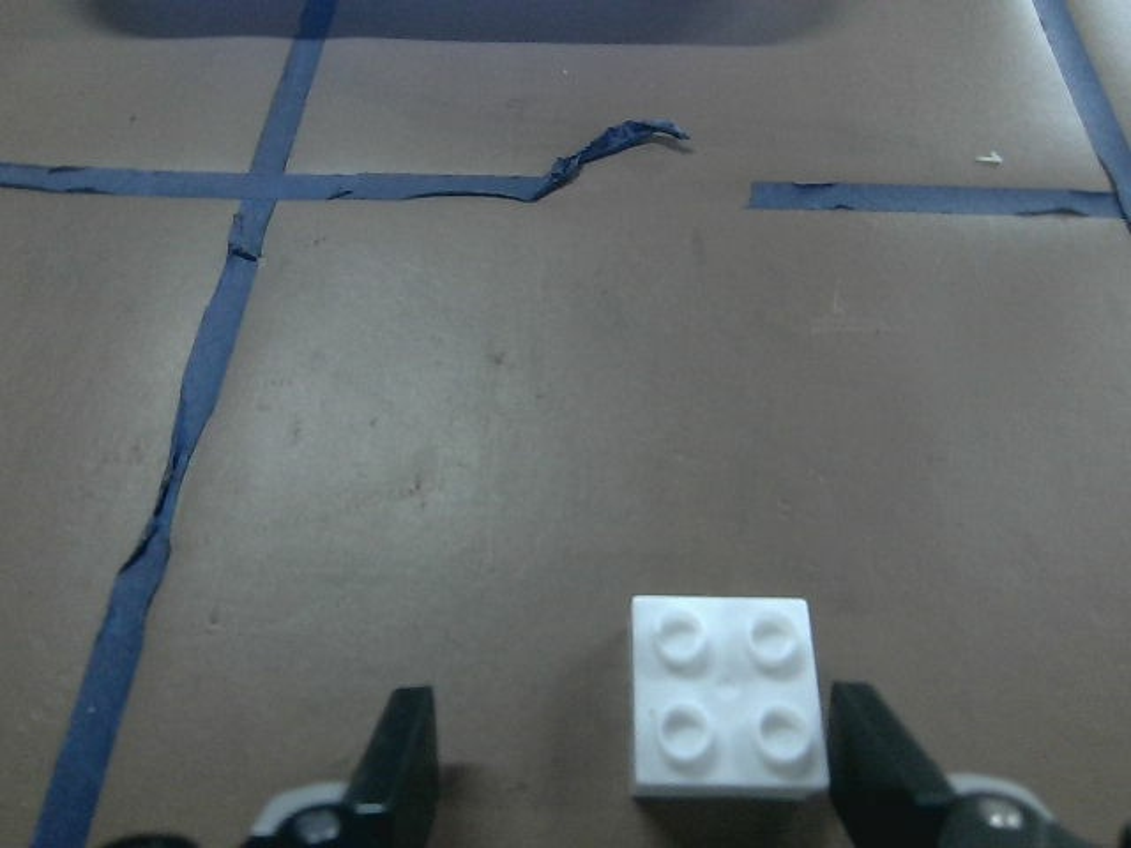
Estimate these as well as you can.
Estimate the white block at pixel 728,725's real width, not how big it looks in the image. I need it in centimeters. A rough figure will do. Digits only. 3
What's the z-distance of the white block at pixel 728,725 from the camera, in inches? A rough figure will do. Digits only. 6
